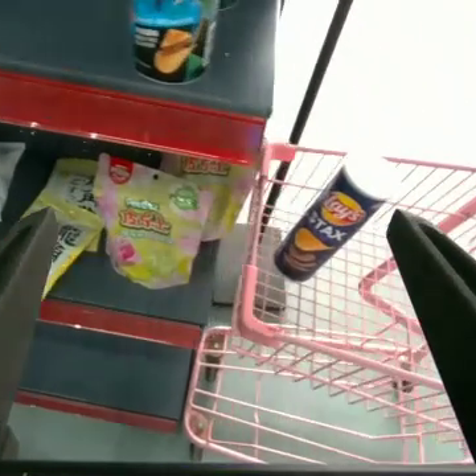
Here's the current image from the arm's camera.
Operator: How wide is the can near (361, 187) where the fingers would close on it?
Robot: About 61 millimetres.
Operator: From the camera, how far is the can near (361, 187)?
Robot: About 481 millimetres.
